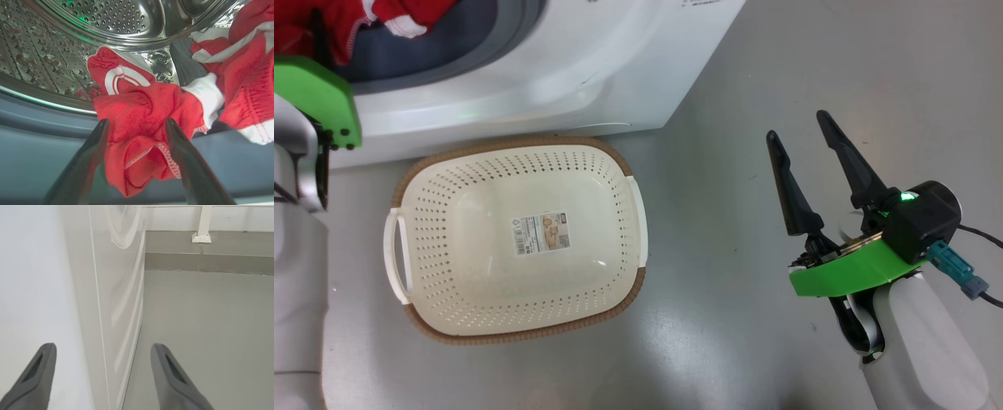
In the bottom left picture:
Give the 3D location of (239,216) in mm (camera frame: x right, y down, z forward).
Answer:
(447, -404, 1187)

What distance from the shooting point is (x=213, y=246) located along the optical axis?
1082 millimetres

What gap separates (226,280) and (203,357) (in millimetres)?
436

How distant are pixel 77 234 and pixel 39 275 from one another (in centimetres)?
4.0

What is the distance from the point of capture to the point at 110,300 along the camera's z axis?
0.958 ft

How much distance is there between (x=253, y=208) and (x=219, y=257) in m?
0.339

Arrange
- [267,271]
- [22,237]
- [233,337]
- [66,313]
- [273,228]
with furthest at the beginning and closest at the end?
[273,228], [267,271], [233,337], [66,313], [22,237]

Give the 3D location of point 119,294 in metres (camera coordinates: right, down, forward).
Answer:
(-0.026, -0.018, 0.339)

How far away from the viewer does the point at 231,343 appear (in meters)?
0.700

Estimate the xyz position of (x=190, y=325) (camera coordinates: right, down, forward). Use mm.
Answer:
(158, 57, 758)

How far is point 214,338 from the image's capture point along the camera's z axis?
0.716 metres

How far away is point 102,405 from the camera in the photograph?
300 mm

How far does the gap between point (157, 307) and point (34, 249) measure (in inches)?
27.11

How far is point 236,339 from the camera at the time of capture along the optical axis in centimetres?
71.1

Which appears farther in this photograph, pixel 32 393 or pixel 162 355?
pixel 162 355

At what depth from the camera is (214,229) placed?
1.228m

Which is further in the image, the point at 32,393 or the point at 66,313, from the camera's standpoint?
the point at 66,313

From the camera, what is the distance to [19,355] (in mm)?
228

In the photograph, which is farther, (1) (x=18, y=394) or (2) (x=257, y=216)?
(2) (x=257, y=216)

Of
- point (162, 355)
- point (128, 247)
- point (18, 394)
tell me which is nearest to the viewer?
point (18, 394)

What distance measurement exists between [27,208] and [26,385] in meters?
0.114

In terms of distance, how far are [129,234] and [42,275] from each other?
235 millimetres

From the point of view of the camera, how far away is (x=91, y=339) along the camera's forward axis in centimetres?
22.7
